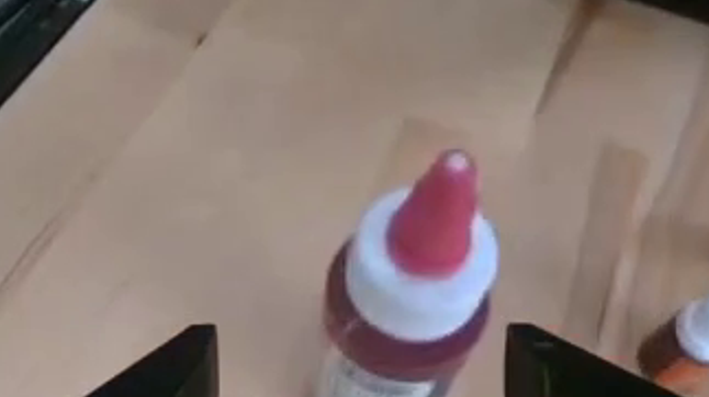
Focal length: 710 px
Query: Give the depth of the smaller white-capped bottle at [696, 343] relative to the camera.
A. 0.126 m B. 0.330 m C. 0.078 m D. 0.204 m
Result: D
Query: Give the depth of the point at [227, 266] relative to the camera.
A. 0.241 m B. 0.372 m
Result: A
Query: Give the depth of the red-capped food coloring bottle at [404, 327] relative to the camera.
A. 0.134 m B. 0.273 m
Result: A
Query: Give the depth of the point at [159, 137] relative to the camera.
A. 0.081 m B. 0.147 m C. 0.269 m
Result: C
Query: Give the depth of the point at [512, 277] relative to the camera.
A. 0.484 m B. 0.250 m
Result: B
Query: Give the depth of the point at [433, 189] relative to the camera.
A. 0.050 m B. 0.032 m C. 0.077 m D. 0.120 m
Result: D
